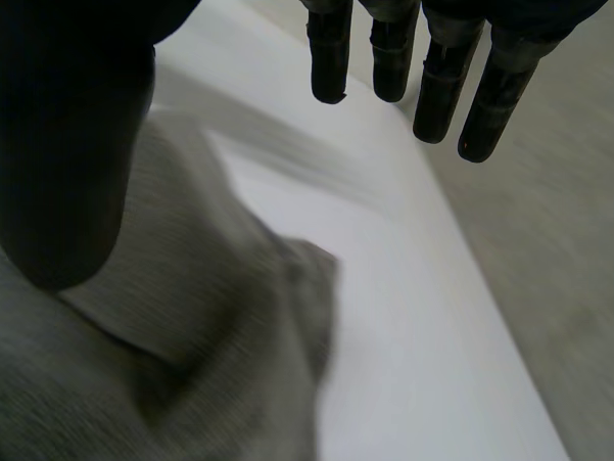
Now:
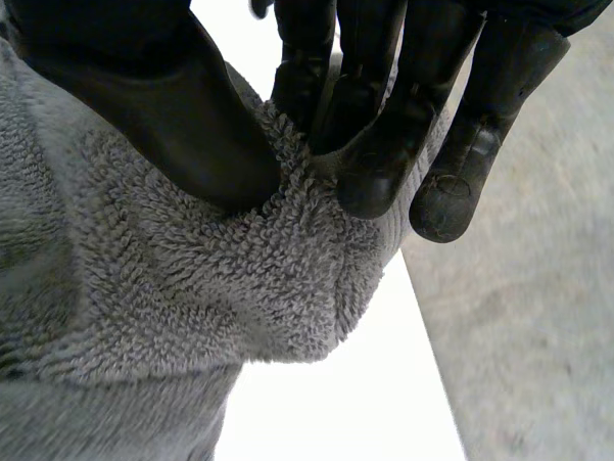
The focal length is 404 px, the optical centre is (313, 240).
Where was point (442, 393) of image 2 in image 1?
[544, 411]
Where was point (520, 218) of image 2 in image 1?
[600, 228]
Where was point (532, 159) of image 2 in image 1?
[604, 168]
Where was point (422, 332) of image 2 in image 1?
[513, 352]
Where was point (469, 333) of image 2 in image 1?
[563, 349]
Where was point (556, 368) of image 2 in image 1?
out of view
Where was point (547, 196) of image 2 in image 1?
out of view
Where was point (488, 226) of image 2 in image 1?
[567, 240]
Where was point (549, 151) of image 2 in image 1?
out of view
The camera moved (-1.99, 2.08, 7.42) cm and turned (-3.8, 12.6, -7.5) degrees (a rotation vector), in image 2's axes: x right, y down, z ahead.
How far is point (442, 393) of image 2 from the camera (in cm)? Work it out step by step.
Same point in image 1: (544, 411)
Lens distortion: small
Without the rotation = (544, 411) rotated by (3.8, -12.6, 7.5) degrees = (415, 387)
Shift in x = 415 - 442 = -27 px
Pixels from centre = 415 - 313 = 102 px
Depth = (focal length × move right - pixels from centre × move ahead) / shift = (404 × (-1.99) - 102 × 7.42) / (-27) = (-803.96 - 756.84) / (-27) = -1560.8 / (-27) = 57.8 cm
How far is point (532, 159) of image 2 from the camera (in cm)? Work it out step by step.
Same point in image 1: (604, 168)
Lens distortion: small
Without the rotation = (604, 168) rotated by (3.8, -12.6, 7.5) degrees = (496, 180)
Shift in x = 496 - 532 = -36 px
Pixels from centre = 496 - 313 = 183 px
Depth = (focal length × move right - pixels from centre × move ahead) / shift = (404 × (-1.99) - 183 × 7.42) / (-36) = (-803.96 - 1357.86) / (-36) = -2161.82 / (-36) = 60.1 cm
